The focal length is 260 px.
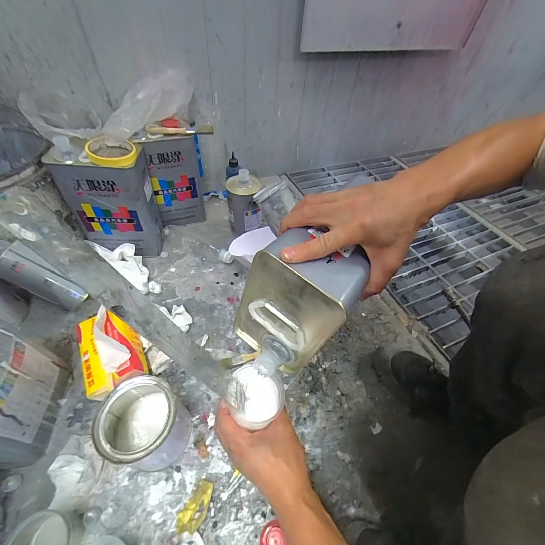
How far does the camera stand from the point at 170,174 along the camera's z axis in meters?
0.67

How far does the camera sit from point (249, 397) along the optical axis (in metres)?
0.32

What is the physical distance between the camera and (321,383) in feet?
1.73

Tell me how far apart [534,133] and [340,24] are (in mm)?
536

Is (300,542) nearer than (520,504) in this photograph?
No

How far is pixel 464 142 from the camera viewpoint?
29.6cm

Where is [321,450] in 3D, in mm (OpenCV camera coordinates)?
(85, 310, 459)

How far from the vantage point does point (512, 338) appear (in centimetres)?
22.1

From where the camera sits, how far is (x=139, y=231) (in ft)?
2.12

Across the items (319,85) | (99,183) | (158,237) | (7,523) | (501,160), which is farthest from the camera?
(319,85)

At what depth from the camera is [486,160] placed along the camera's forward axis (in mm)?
285

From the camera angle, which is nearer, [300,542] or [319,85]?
[300,542]

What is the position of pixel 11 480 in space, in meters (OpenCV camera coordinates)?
(-0.396, 0.315, 0.400)

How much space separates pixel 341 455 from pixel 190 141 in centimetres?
73.0

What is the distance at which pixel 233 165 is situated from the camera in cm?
80.7

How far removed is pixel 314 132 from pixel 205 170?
0.44 m

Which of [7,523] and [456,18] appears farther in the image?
[456,18]

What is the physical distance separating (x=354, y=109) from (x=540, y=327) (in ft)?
3.08

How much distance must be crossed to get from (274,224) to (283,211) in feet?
0.13

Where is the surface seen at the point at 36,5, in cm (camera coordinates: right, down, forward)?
(-45.6, -51.6, 50.9)

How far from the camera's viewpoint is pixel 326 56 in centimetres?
73.3

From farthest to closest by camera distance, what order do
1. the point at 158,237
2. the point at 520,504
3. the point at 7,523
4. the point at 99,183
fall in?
the point at 158,237 → the point at 99,183 → the point at 7,523 → the point at 520,504

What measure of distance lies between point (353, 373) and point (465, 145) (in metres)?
0.44
